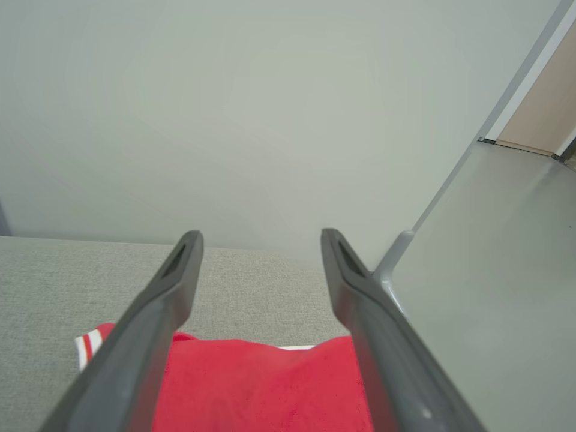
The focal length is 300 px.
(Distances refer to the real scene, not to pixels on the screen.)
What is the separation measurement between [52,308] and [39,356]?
0.05 meters

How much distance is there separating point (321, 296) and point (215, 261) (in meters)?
0.14

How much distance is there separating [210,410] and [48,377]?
0.423ft

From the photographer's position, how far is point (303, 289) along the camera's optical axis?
0.37 meters

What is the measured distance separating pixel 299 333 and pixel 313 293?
72 millimetres

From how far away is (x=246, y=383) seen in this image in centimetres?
20.5

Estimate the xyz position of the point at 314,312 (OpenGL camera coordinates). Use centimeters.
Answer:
(3.0, -10.9, -34.2)

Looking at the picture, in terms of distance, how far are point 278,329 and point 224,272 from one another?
0.305 feet

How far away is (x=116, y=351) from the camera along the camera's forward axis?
59 mm

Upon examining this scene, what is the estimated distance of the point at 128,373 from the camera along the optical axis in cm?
5.6

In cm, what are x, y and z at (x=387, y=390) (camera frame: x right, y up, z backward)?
(2.1, -3.6, -6.4)

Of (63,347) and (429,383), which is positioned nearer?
(429,383)

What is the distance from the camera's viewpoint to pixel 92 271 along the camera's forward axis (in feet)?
0.93

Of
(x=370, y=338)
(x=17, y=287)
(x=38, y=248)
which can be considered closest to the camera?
(x=370, y=338)

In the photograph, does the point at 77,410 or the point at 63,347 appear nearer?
the point at 77,410

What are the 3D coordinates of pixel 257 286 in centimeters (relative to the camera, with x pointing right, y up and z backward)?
(-3.6, -8.3, -34.6)

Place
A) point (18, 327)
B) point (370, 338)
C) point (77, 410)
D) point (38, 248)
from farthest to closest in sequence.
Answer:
1. point (38, 248)
2. point (18, 327)
3. point (370, 338)
4. point (77, 410)

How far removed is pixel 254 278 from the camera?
35.6cm

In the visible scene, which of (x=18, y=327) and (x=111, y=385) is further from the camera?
(x=18, y=327)

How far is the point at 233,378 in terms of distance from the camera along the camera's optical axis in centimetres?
20.5

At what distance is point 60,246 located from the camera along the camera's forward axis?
0.30 metres

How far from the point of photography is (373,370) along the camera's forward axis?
0.227 feet

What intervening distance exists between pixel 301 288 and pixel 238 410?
193 millimetres
